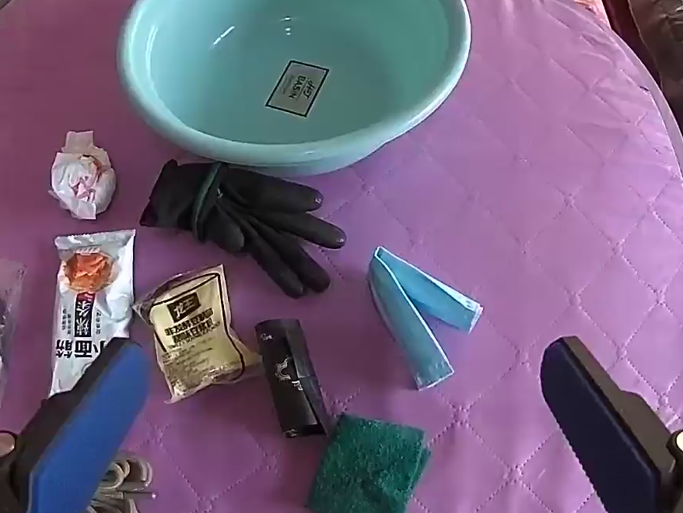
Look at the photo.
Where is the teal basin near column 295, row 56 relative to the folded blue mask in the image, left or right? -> left
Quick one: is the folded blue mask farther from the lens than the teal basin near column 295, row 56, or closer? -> closer
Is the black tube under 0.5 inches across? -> nope
